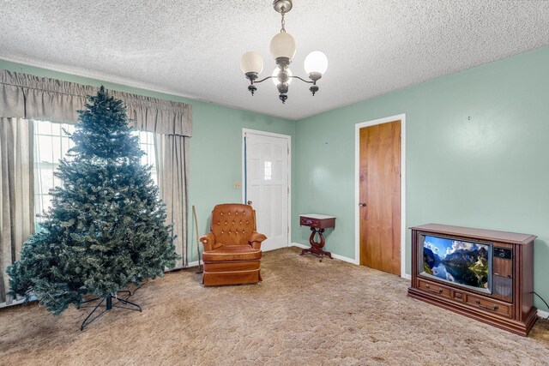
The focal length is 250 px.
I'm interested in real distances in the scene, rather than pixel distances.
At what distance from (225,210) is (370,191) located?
2.27m

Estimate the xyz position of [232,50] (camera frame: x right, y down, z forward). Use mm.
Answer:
(-423, -1326, 2516)

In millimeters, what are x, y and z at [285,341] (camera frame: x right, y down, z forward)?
(89, 1313, 2088)

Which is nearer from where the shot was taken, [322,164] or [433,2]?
[433,2]

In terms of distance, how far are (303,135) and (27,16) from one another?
409 centimetres

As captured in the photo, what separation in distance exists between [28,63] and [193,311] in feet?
10.5

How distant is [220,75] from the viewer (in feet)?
10.1

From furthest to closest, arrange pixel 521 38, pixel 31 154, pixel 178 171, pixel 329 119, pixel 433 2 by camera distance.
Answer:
pixel 329 119 → pixel 178 171 → pixel 31 154 → pixel 521 38 → pixel 433 2

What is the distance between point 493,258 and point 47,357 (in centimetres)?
384

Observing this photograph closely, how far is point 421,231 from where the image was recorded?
111 inches

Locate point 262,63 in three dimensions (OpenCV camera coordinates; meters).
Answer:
(-0.09, -0.87, 1.83)

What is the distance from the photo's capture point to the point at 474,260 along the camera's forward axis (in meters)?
2.48

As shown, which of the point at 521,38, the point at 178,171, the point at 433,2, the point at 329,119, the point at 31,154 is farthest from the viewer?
the point at 329,119

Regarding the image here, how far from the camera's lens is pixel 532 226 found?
250cm

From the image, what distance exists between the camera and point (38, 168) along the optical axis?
2846 millimetres

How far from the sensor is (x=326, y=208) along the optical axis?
15.4 ft

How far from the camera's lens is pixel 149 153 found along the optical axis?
361 cm

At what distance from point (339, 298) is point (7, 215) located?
3645mm

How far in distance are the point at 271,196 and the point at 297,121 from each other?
5.59ft

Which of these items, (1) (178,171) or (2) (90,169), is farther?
(1) (178,171)

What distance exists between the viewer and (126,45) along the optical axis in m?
2.42

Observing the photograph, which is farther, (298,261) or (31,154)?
(298,261)

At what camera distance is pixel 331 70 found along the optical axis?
2959 mm
